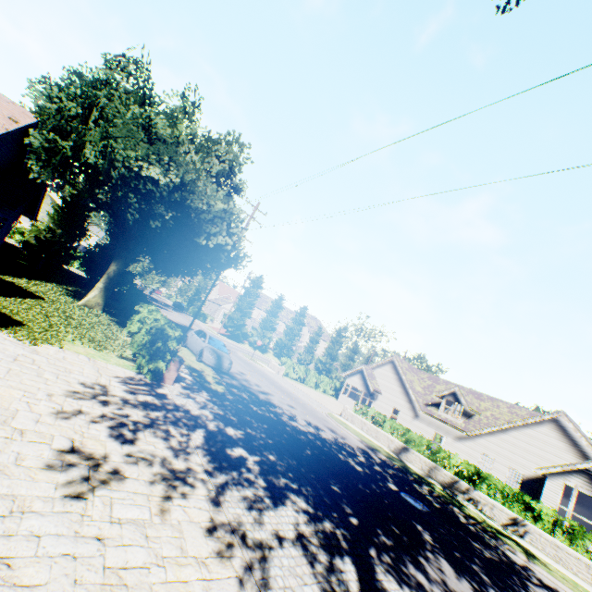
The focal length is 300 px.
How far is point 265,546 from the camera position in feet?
15.7

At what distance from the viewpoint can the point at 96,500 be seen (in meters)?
4.06

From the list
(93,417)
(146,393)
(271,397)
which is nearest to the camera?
(93,417)

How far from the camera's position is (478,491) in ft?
50.3

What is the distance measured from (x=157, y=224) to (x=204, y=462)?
1084 centimetres

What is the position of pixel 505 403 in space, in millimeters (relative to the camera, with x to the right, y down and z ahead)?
(20250, 10416, 28609)

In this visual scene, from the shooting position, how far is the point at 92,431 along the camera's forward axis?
5.56m

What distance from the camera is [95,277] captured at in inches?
922

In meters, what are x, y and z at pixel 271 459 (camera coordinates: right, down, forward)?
(-0.68, 4.55, 8.25)

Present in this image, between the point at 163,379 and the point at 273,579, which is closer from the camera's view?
the point at 273,579

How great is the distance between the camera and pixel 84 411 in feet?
20.1

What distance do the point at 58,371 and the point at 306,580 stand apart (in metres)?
7.10

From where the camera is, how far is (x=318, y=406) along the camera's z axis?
76.2ft

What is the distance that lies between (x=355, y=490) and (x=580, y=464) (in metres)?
19.4

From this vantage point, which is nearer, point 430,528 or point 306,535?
point 306,535

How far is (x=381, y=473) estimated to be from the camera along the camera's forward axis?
509 inches

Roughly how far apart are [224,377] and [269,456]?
28.9ft

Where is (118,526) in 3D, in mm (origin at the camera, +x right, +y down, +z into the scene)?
(-2291, 2985, 3828)

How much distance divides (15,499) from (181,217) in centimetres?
1290

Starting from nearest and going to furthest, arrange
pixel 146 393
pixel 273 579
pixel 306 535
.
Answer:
pixel 273 579, pixel 306 535, pixel 146 393

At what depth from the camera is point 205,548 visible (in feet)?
13.7

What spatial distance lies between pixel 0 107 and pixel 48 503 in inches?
744

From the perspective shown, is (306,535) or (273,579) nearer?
(273,579)
